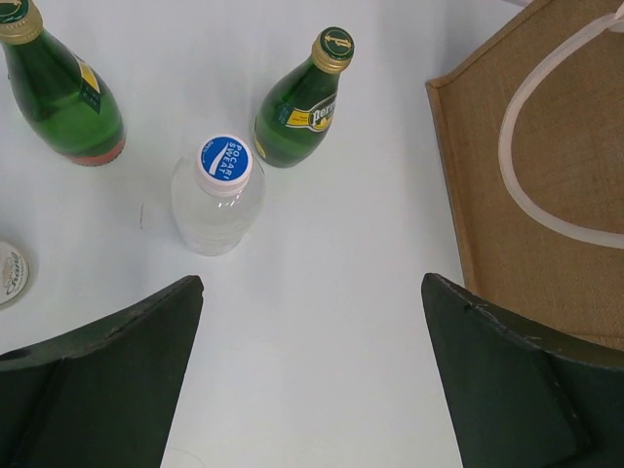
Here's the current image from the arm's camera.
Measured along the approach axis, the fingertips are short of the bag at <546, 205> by 161 millimeters.
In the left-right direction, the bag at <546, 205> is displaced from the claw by 215 millimeters to the right.
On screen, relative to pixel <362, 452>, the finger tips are higher.
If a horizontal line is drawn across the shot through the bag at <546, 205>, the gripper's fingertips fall below it.
